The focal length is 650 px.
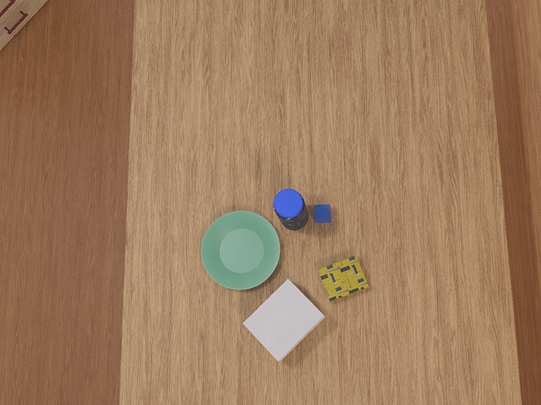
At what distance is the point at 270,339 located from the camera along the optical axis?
1.333 m

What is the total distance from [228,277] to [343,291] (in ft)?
0.825

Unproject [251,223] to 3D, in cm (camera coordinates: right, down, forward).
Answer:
(-4.1, 4.6, 144.1)

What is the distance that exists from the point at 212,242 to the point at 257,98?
353 mm

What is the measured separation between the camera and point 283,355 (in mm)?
1323

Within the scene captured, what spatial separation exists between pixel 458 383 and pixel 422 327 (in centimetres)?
12.9

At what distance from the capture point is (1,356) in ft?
7.876

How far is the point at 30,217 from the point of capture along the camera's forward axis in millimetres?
2505

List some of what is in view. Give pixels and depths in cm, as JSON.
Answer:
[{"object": "box", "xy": [283, 320], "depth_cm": 133.8}, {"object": "plate", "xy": [240, 250], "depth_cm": 143.9}, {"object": "block", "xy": [322, 213], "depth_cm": 140.3}]

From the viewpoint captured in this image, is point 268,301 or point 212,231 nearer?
point 268,301

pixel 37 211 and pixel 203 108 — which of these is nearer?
pixel 203 108

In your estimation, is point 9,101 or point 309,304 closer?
point 309,304

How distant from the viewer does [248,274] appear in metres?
1.422

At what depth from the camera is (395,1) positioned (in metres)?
1.524

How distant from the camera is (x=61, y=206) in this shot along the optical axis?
2.498 metres

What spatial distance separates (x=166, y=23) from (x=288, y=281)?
0.706 meters

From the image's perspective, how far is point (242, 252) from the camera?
1.437m

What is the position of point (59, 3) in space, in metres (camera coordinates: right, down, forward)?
(-0.873, -0.823, 2.692)
